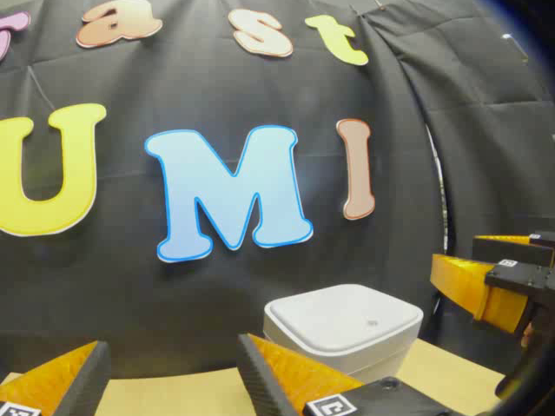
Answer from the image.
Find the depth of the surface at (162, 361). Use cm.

52.7 cm.

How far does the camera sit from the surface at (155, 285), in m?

0.521 m.

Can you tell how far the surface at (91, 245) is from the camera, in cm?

46.3 cm.

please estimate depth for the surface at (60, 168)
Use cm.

42.9 cm.

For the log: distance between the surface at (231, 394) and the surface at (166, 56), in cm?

91.1 cm.

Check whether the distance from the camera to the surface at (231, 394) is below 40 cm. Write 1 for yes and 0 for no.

0

